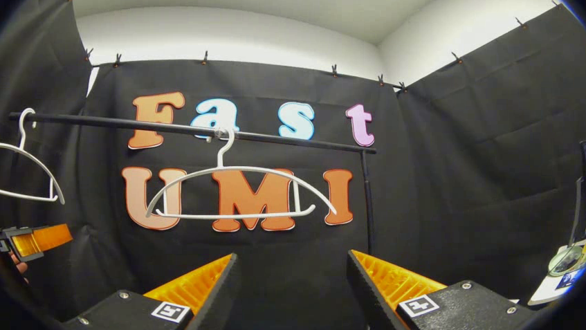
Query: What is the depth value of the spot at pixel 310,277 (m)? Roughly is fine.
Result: The spot at pixel 310,277 sits about 0.99 metres away.
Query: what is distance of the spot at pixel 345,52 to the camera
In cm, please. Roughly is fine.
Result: Around 208 centimetres.
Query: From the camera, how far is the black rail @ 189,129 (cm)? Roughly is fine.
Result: That's 40 centimetres.
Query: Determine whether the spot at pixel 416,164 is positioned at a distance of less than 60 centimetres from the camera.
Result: no
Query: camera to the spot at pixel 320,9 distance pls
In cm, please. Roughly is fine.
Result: Roughly 174 centimetres from the viewpoint.
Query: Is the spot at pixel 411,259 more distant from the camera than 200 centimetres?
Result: no
